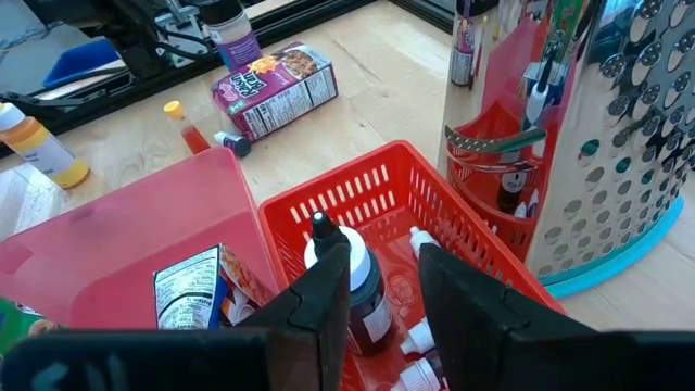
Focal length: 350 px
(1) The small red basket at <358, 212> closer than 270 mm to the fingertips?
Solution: yes
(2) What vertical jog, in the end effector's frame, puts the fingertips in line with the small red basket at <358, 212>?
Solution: down by 50 mm
